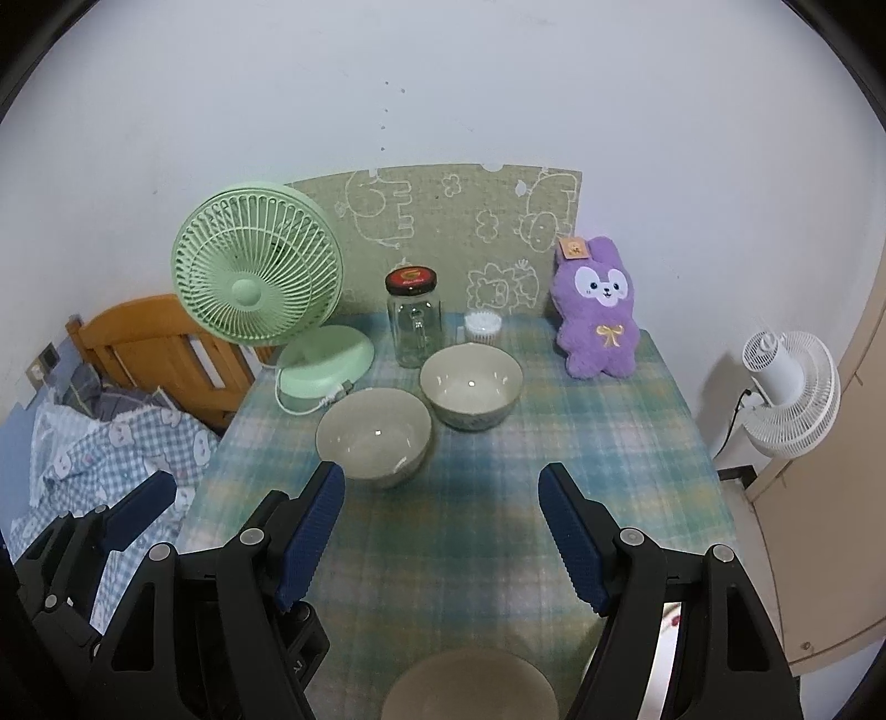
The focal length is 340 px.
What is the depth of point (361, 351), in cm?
53.3
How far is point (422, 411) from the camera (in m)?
0.366
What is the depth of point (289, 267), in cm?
31.2
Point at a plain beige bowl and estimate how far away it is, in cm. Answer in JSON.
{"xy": [376, 433], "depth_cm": 39.3}
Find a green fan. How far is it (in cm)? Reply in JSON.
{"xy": [256, 256], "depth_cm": 28.9}
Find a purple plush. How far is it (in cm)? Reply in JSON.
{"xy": [592, 293], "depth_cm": 44.8}
